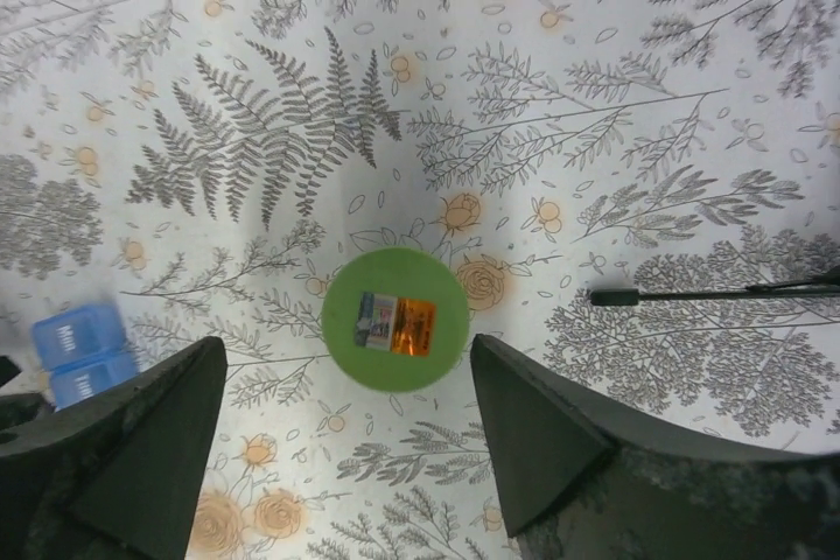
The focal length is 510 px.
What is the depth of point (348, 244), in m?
0.274
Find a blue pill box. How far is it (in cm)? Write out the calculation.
Pixel: (78, 335)
Edges: (71, 309), (85, 359)
Size in the image = √((85 − 71)² + (359 − 309)²) = 52 px
True size ≈ 2.7 cm
Distance = focal length × true size ÷ size in the image = 510 × 2.7 ÷ 52 = 26.5 cm
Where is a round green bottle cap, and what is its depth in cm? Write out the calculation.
Pixel: (394, 309)
Edges: (321, 319), (468, 319)
Size in the image = 468 − 321 = 147 px
True size ≈ 4.9 cm
Distance = focal length × true size ÷ size in the image = 510 × 4.9 ÷ 147 = 17.0 cm
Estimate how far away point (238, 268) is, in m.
0.281
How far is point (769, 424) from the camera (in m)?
0.259
